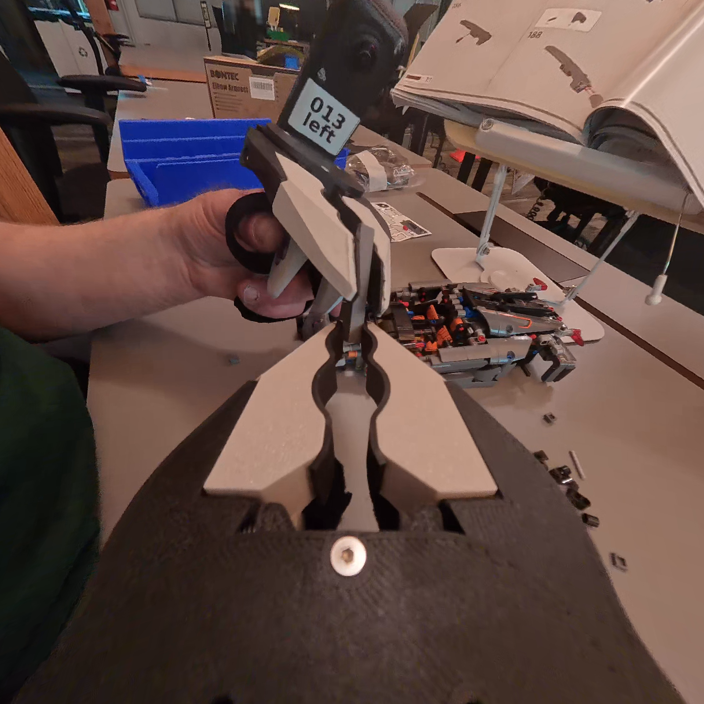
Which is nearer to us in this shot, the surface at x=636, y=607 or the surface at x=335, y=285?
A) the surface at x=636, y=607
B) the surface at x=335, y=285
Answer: B) the surface at x=335, y=285
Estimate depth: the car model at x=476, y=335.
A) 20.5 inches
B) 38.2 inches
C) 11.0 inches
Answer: C) 11.0 inches
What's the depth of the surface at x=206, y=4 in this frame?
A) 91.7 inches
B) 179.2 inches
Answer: B) 179.2 inches
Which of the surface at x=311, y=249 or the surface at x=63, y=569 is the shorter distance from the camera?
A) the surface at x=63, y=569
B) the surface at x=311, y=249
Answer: B) the surface at x=311, y=249
